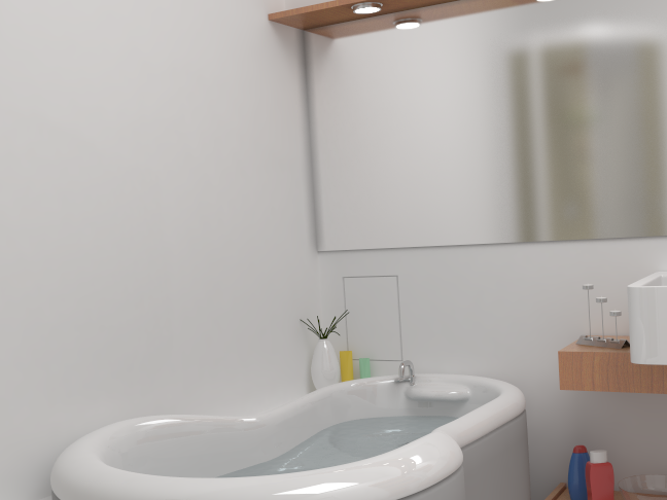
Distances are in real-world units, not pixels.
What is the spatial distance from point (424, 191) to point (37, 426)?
1.72 m

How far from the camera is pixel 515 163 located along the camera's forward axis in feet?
10.8

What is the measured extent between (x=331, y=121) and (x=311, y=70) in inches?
8.9

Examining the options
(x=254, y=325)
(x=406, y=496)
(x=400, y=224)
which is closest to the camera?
(x=406, y=496)

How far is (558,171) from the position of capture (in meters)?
3.22

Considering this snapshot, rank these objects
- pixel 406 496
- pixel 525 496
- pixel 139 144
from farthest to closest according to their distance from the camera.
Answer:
pixel 525 496
pixel 139 144
pixel 406 496

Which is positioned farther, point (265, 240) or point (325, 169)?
point (325, 169)

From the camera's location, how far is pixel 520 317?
3320 mm

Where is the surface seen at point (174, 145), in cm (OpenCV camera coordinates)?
(-51, -33, 289)

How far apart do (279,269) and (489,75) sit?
1035 millimetres

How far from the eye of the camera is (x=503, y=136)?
3304 mm

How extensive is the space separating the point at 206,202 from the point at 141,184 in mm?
331

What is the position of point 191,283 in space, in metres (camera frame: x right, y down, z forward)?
(-0.46, 0.11, 2.94)

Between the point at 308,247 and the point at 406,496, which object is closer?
the point at 406,496

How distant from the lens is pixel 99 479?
191cm

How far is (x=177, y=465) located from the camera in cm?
257

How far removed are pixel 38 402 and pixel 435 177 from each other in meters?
1.72

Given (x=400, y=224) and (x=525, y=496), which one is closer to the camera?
(x=525, y=496)

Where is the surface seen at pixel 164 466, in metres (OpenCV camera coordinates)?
(-0.47, 0.61, 2.53)

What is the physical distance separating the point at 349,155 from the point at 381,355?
31.2 inches

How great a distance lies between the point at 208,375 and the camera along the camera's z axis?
300cm

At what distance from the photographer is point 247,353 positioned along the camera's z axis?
3211 millimetres

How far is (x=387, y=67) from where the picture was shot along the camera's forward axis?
11.5ft
